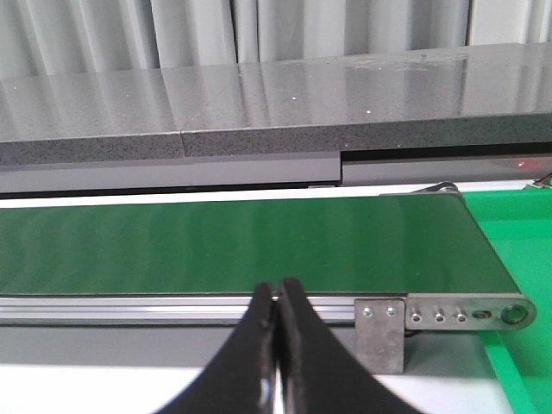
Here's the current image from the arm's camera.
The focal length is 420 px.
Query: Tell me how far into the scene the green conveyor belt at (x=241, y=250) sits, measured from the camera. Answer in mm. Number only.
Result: 357
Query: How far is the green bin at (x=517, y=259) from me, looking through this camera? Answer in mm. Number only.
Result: 427
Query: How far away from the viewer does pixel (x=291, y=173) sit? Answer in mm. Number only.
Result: 623
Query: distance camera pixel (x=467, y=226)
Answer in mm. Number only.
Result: 361
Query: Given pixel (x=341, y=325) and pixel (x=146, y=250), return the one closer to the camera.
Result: pixel (x=341, y=325)
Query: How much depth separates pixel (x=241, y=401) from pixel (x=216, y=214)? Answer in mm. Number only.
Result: 355
